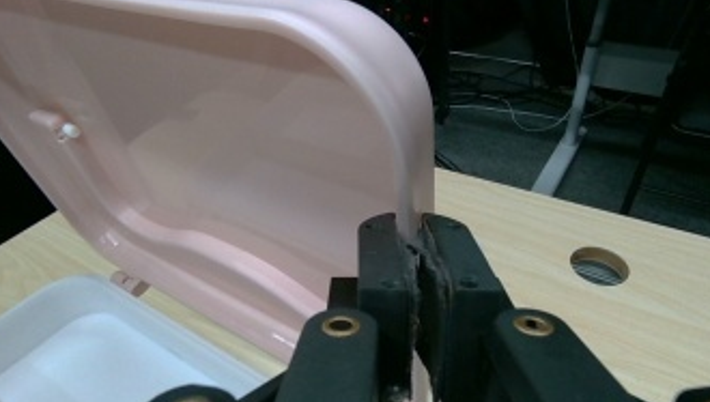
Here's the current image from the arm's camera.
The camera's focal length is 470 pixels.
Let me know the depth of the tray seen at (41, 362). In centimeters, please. Somewhere near 25 centimeters.
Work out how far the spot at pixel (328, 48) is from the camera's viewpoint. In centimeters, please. Estimated at 9 centimeters.
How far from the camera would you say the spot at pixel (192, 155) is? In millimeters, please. About 196 millimeters from the camera.
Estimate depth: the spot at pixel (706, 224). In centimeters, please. I'd estimate 133 centimeters.
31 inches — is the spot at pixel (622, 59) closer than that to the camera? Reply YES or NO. NO
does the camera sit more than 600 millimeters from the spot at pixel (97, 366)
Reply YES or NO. NO
